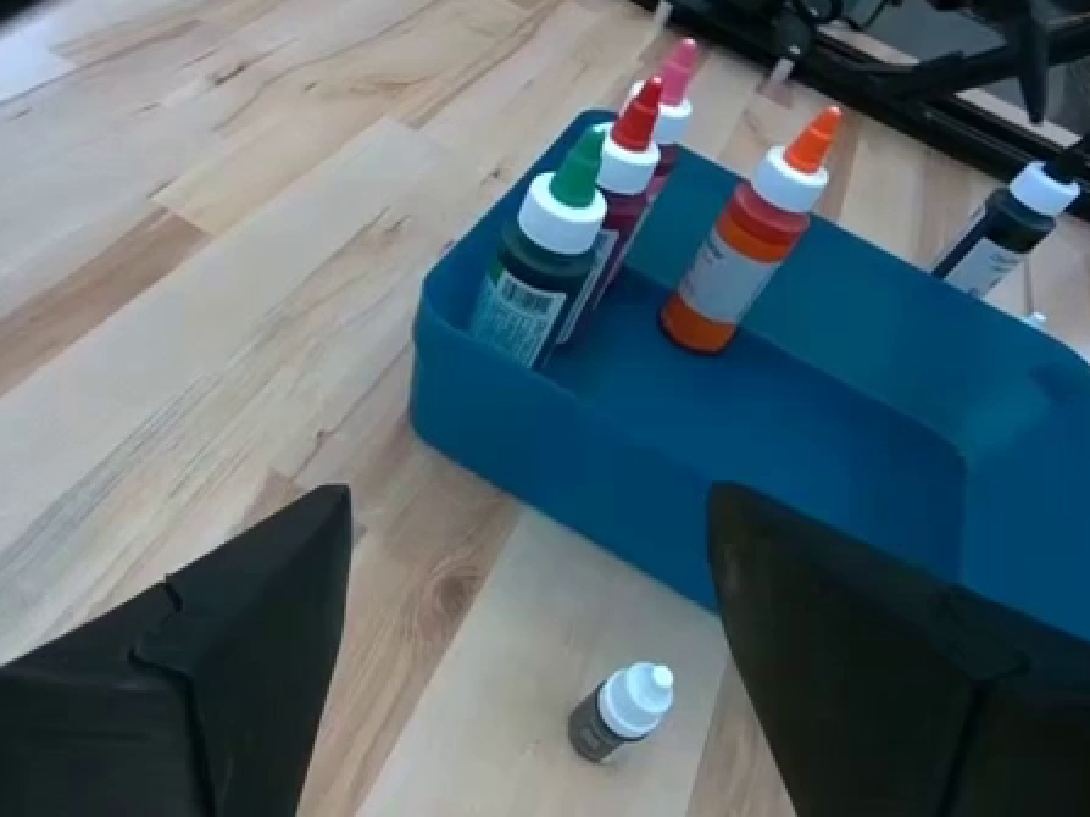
Which object has the greater depth, the green-topped bottle located at (537, 276) or the white cap located at (640, 686)?
The green-topped bottle
Estimate the physical length of the orange bottle located at (764, 218) from the picture. Report lengths in centimeters.
11.9 cm
Width of the white cap located at (640, 686) please. Report lengths in centimeters.
1.7 cm
